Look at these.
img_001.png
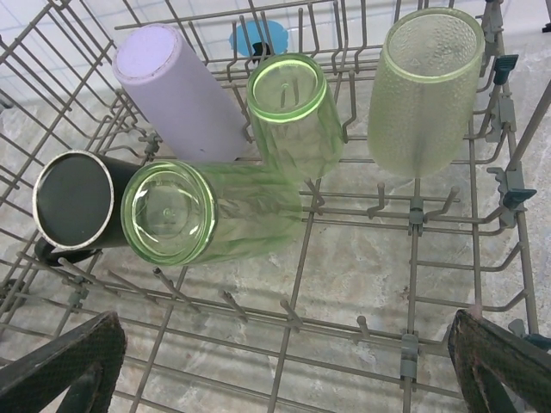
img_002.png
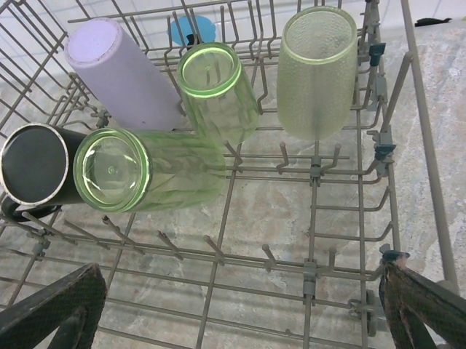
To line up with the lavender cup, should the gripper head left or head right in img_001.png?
left
